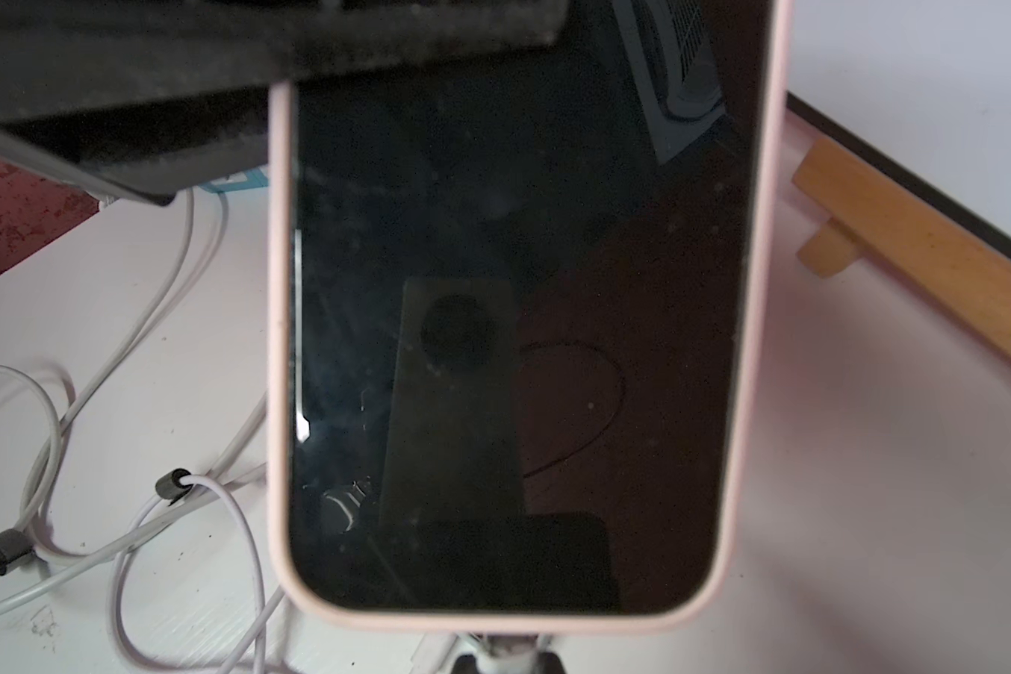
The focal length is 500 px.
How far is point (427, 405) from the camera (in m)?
0.078
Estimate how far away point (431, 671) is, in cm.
19.6
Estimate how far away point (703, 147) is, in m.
0.076
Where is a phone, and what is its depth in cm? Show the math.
Location: (522, 208)
Opposite edges: (269, 293), (763, 296)
Span in the image = sqrt((763 - 269)^2 + (296 - 293)^2) = 494 px
True span: about 7.6 cm
Distance from the camera = focal length * true span / span in the image = 500 * 7.6 / 494 = 7.7 cm
